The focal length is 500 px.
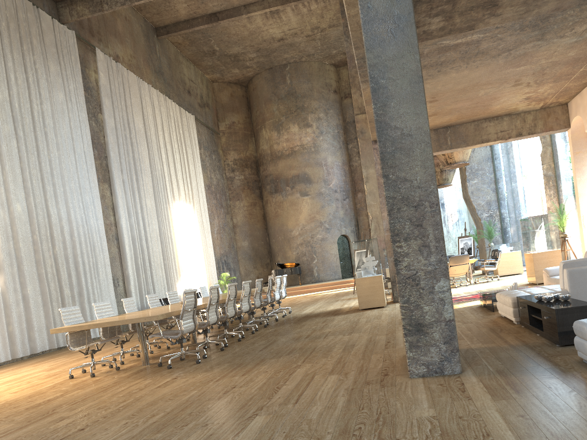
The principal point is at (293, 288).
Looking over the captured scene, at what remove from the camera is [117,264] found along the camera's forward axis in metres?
15.2

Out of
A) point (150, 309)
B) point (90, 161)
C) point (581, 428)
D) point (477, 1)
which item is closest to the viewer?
point (581, 428)

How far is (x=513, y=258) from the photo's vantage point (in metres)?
15.5

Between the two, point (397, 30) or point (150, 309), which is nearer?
point (397, 30)

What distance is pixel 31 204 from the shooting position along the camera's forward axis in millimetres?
11560

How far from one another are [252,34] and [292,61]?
12.3 feet

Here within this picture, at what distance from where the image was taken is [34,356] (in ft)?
37.1

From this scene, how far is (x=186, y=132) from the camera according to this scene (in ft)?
71.1

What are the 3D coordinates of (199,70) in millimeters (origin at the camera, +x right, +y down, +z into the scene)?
(-4637, -10692, 24770)

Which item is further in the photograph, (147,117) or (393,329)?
(147,117)

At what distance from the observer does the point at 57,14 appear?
13903 millimetres

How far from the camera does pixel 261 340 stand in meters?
8.47

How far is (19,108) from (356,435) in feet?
39.5

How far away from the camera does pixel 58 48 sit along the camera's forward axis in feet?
44.1

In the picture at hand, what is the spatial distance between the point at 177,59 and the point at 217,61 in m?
2.61

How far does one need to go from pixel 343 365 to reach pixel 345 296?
11643mm

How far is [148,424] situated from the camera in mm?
4101

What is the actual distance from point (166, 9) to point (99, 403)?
1832cm

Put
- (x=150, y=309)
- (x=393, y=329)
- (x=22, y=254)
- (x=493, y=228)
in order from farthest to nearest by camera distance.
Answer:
(x=493, y=228)
(x=22, y=254)
(x=150, y=309)
(x=393, y=329)

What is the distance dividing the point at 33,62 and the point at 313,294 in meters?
13.1

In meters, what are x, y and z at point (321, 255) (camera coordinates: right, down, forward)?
(1.42, -1.68, 25.81)

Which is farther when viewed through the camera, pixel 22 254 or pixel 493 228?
pixel 493 228

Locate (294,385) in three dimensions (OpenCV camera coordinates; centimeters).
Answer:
(1, 92, 476)
